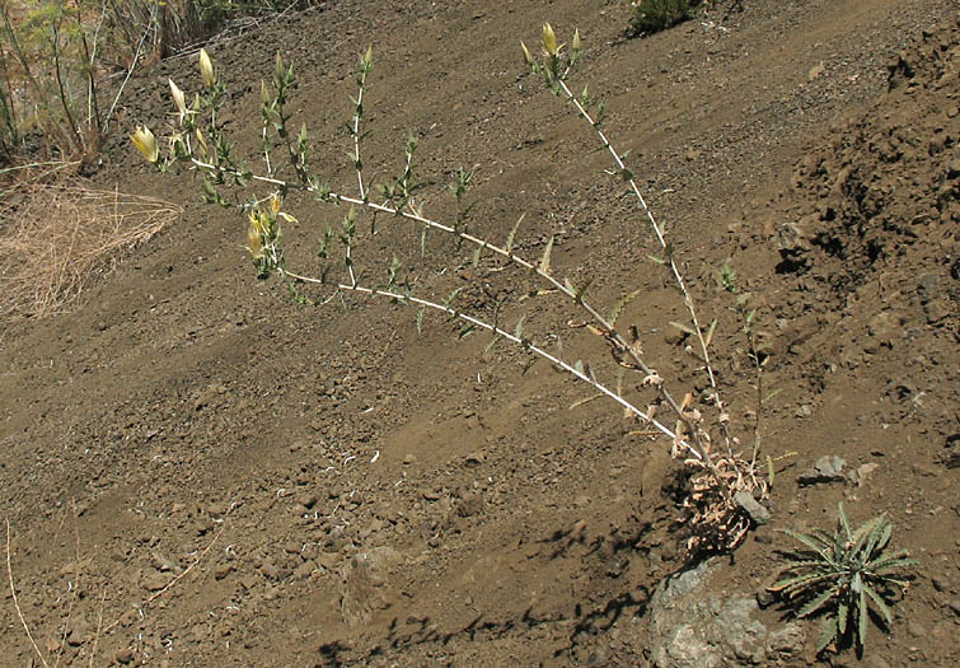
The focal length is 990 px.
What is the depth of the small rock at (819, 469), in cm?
230.5
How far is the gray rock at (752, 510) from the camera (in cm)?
223.2
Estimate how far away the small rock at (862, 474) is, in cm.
224.4
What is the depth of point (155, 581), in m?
3.301
